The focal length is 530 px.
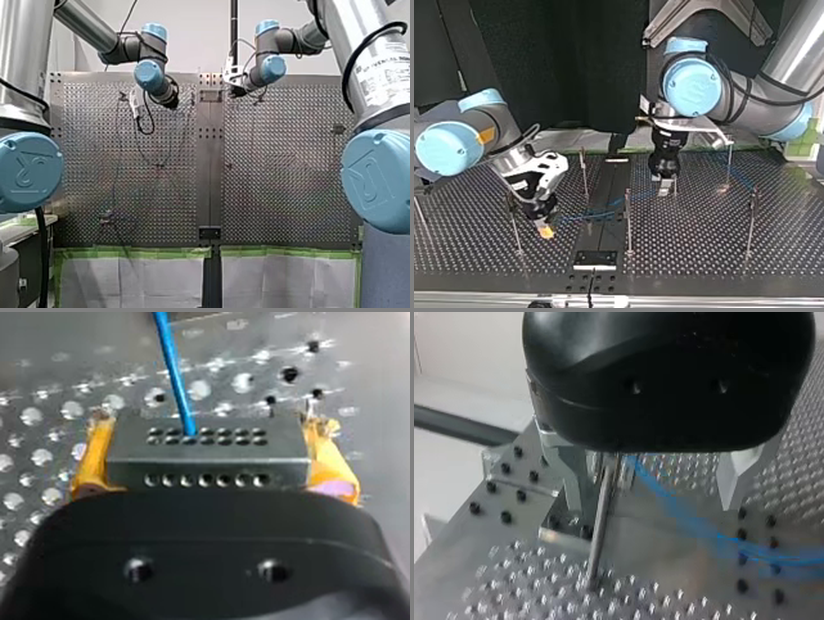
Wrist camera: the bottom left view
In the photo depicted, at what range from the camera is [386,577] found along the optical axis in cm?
7.9

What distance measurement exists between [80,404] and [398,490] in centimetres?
15.0

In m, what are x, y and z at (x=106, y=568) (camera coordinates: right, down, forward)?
(-0.014, 0.015, 0.077)

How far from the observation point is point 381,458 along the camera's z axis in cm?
23.7

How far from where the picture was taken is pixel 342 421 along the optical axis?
9.20 inches

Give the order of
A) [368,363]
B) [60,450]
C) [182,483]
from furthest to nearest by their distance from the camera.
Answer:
1. [60,450]
2. [368,363]
3. [182,483]

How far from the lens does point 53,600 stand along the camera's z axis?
0.240ft

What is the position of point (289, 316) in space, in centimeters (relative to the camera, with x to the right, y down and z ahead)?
(3.5, -6.3, 22.3)

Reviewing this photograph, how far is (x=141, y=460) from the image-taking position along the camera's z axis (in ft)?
0.391

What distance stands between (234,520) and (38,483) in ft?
0.628

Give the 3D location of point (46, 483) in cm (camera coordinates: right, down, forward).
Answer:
(-7.8, 0.9, 25.7)

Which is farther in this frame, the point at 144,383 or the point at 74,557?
the point at 144,383

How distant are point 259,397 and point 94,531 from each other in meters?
0.161

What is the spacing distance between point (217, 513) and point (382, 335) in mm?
164

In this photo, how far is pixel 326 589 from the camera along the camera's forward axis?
74 mm

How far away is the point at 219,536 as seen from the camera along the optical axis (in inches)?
3.27

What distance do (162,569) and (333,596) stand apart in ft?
0.079

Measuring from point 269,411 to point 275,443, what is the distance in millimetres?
114

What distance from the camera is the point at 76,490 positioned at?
123 mm

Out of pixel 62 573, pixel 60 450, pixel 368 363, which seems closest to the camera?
pixel 62 573

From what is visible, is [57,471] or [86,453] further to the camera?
[57,471]

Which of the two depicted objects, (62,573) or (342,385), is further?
(342,385)

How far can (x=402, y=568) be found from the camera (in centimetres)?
25.1
